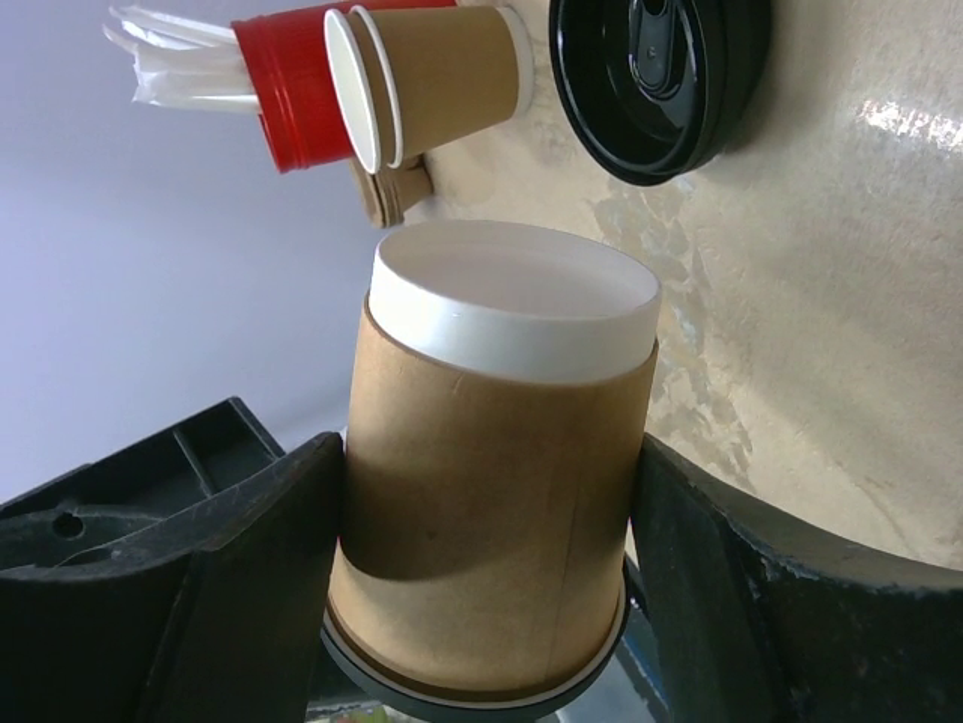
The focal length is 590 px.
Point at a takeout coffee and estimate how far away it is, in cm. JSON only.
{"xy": [482, 439], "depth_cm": 10.9}
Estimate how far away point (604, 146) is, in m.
0.248
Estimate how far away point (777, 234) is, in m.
0.222
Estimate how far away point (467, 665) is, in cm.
12.7
